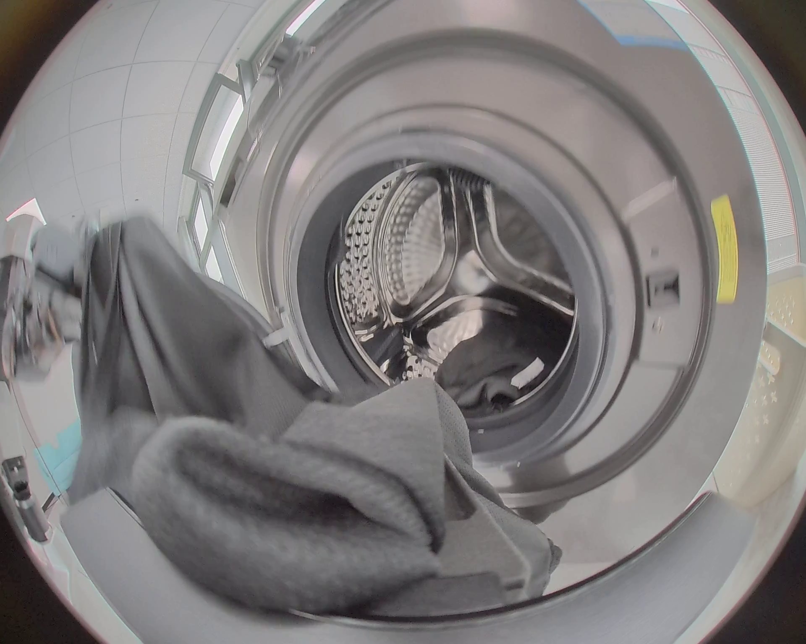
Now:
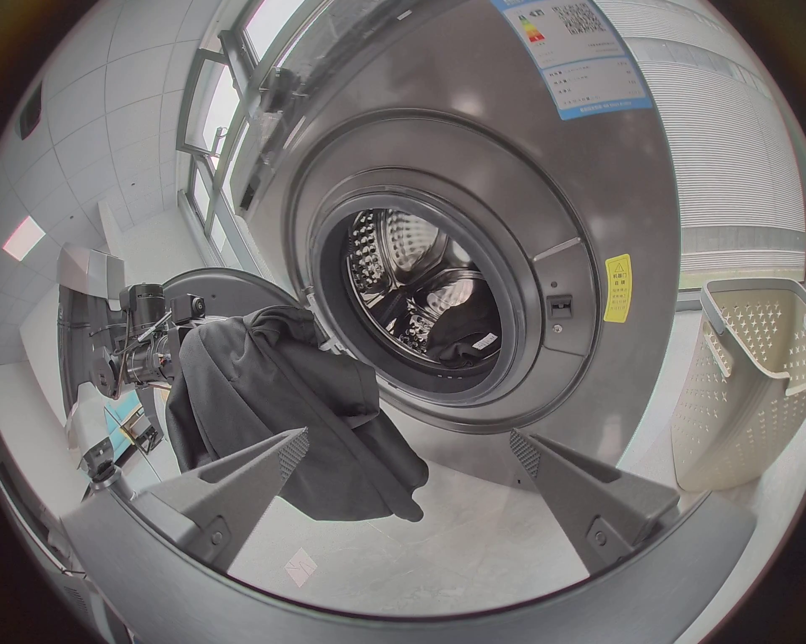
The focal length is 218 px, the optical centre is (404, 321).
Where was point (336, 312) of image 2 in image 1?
[314, 336]
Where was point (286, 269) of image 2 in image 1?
[260, 281]
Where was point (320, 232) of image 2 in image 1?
[301, 215]
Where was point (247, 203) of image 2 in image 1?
[227, 197]
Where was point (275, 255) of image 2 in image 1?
[250, 264]
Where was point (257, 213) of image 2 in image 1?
[234, 208]
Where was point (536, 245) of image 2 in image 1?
[625, 189]
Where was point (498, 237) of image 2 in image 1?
[571, 182]
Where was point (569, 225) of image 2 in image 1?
[657, 162]
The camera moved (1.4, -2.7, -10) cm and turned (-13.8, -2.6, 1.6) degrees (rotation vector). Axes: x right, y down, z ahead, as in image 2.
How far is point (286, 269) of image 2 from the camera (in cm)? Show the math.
In image 1: (260, 281)
Lens distortion: too large to triangulate
Depth by eye ≈ 37.3 cm
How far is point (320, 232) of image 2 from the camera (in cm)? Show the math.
In image 1: (301, 215)
Lens distortion: too large to triangulate
Depth by eye ≈ 26.4 cm
